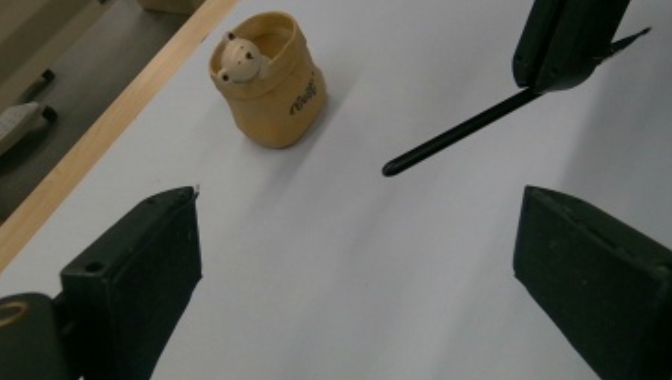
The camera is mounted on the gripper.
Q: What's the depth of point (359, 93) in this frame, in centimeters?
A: 35 centimeters
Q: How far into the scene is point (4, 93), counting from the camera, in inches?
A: 46 inches
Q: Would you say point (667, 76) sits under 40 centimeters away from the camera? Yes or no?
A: yes
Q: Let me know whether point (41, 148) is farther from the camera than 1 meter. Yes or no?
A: yes
